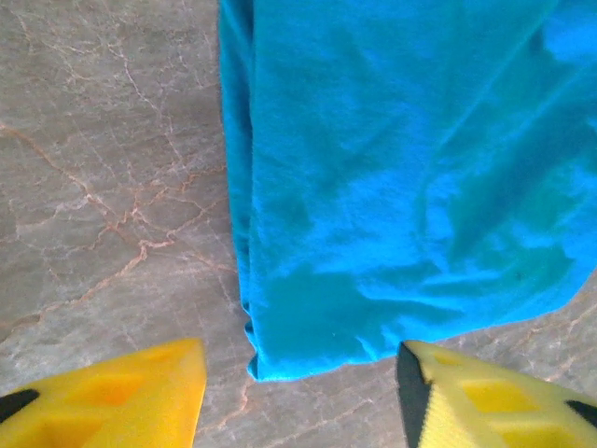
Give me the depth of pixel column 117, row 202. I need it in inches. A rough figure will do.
6 inches
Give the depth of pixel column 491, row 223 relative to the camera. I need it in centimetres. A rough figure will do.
18 centimetres
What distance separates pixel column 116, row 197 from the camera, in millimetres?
148 millimetres
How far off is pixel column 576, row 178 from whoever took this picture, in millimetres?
183 millimetres
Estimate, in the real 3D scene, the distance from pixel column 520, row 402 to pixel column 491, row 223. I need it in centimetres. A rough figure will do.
13 centimetres
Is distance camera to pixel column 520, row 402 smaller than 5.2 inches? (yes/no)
Yes
